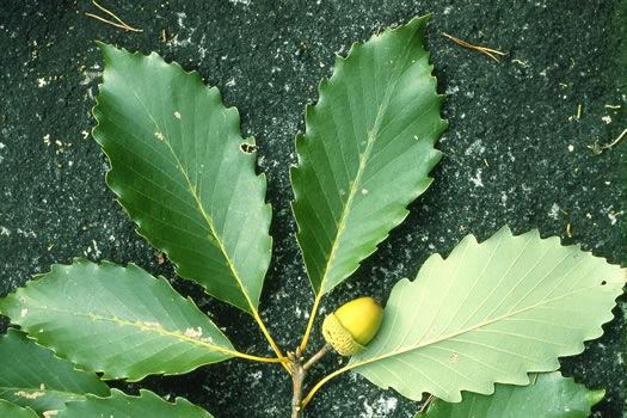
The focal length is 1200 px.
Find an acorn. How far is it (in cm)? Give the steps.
Position in the image: (352, 325)
Endpoints: (330, 344), (379, 303)
Span in the image = √((379 − 330)² + (344 − 303)²) = 64 px
True span ≈ 2.8 cm
Depth = focal length × true span ÷ span in the image = 1200 × 2.8 ÷ 64 = 52.5 cm
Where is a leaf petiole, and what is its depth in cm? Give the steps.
Position in the image: (311, 321)
Endpoints: (302, 351), (319, 293)
Span in the image = √((319 − 302)² + (351 − 293)²) = 60 px
True span ≈ 2.8 cm
Depth = focal length × true span ÷ span in the image = 1200 × 2.8 ÷ 60 = 56.0 cm
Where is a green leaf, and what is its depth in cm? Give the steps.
Position in the image: (364, 151)
Endpoints: (317, 294), (415, 19)
Span in the image = √((415 − 317)² + (294 − 19)²) = 292 px
True span ≈ 13.1 cm
Depth = focal length × true span ÷ span in the image = 1200 × 13.1 ÷ 292 = 53.8 cm
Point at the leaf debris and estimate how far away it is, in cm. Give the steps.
Position in the image: (477, 48)
Endpoints: (442, 35), (523, 63)
Span in the image = √((523 − 442)² + (63 − 35)²) = 86 px
True span ≈ 4.0 cm
Depth = focal length × true span ÷ span in the image = 1200 × 4.0 ÷ 86 = 55.8 cm
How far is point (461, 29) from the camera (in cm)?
56.0
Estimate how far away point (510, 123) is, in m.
0.56
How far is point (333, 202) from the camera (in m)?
0.54
